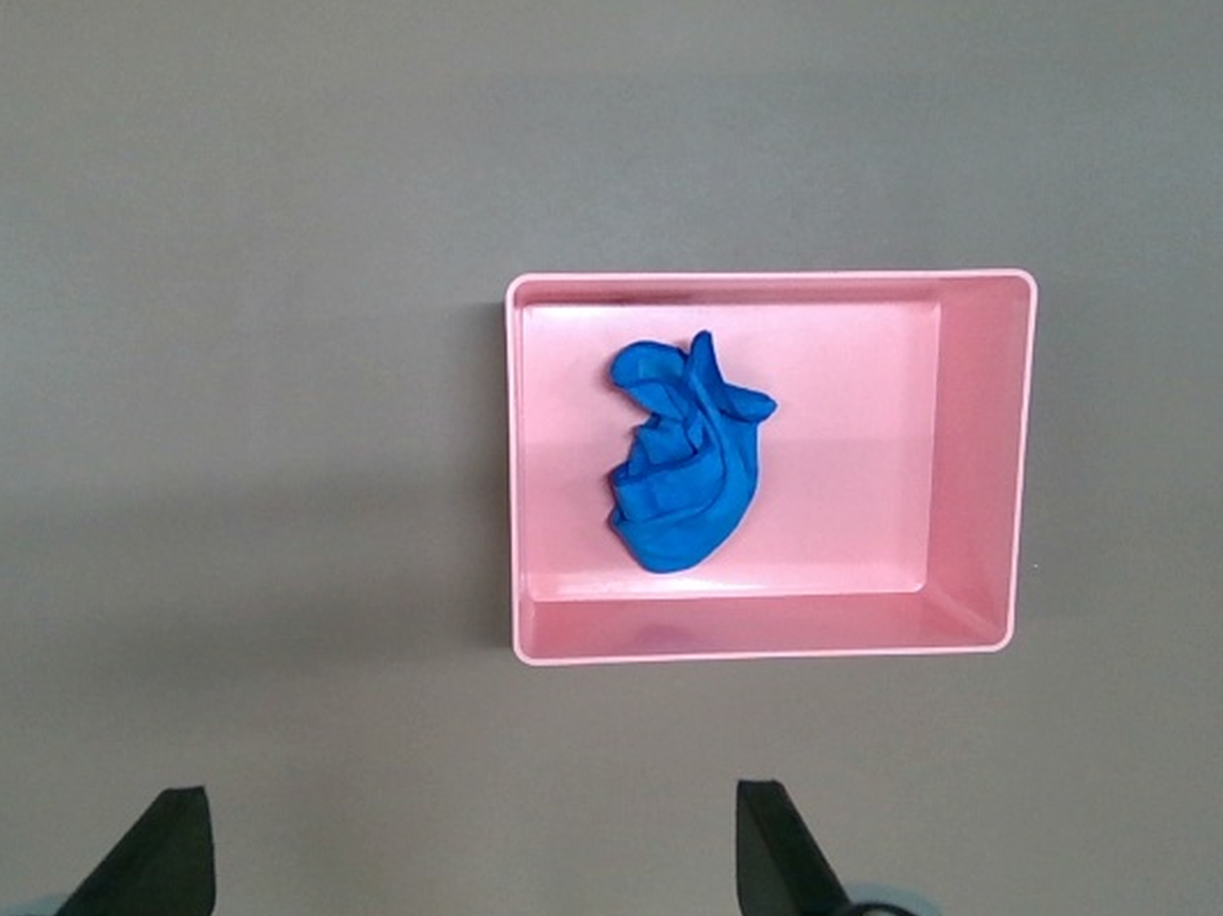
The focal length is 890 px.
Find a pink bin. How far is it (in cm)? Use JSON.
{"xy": [976, 460], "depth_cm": 58.9}
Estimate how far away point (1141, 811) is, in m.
0.69
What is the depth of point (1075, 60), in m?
0.60
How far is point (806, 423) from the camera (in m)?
0.64
